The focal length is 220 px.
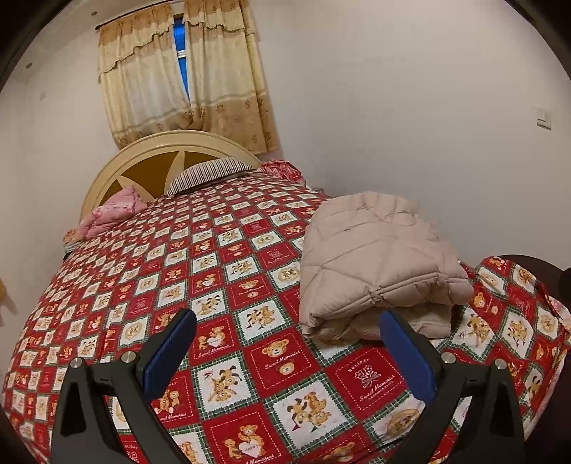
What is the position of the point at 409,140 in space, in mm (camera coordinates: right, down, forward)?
(771, -645, 1105)

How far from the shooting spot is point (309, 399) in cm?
22.0

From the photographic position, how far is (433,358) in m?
0.059

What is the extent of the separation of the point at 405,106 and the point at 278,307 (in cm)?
134.8

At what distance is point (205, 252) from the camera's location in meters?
0.617

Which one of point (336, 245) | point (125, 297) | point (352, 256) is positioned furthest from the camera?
point (125, 297)

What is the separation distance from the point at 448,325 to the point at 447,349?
37 mm

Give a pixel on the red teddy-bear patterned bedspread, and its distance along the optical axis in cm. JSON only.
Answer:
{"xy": [221, 271], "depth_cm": 51.7}

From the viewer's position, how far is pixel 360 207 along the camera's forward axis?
0.420 meters

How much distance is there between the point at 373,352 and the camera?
0.844ft

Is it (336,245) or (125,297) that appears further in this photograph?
(125,297)

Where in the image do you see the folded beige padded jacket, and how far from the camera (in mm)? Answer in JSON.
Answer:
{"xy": [378, 261], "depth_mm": 247}

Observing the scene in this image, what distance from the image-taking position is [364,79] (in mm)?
1150

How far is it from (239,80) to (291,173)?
0.983 m

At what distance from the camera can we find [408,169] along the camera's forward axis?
1.220 metres

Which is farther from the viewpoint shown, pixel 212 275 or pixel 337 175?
pixel 337 175

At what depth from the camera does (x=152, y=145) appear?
4.644 feet

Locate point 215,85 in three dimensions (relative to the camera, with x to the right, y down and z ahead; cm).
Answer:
(-60.1, -135.0, 144.3)

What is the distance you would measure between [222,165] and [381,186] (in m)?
1.201
